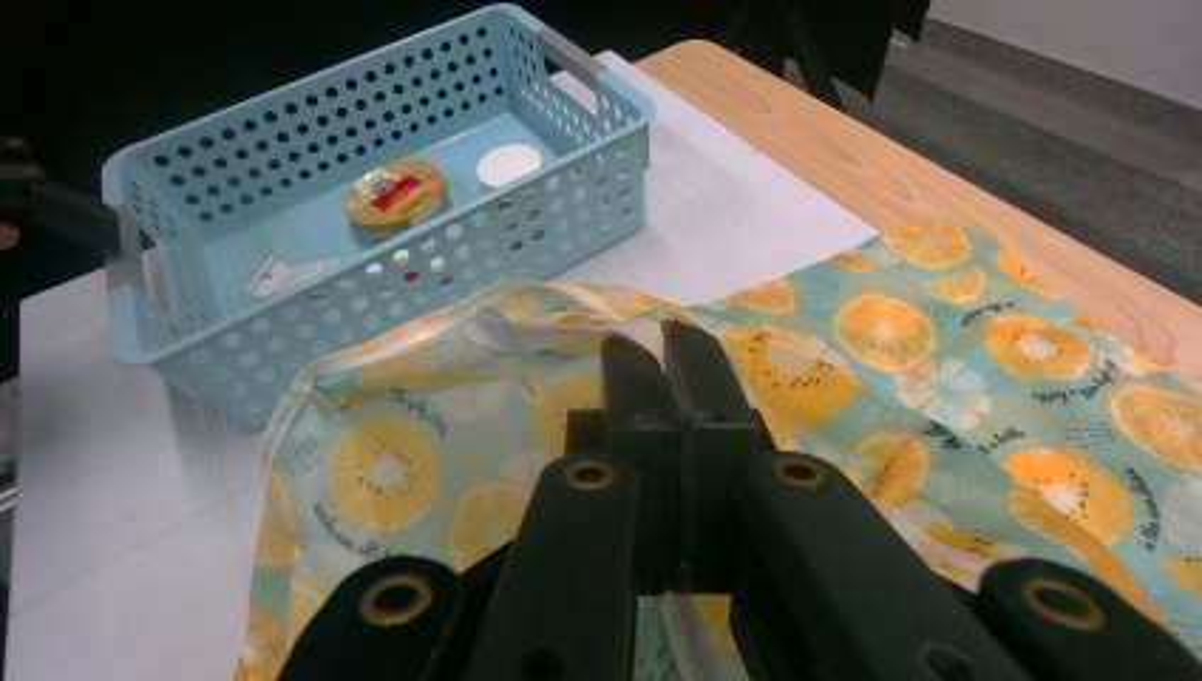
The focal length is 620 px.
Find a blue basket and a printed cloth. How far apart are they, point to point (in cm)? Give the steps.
Blue basket: at (228, 191), depth ≈ 43.4 cm
Printed cloth: at (1007, 429), depth ≈ 28.2 cm
Gap across the image ≈ 47.5 cm
Depth gap = 43.4 - 28.2 = 15.2 cm
Total distance = √(gap across the image² + depth gap²) = √(47.5² + 15.2²) = 49.9 cm
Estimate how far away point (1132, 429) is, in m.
0.271
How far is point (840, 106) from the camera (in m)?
1.379
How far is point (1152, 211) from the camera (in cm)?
119.1
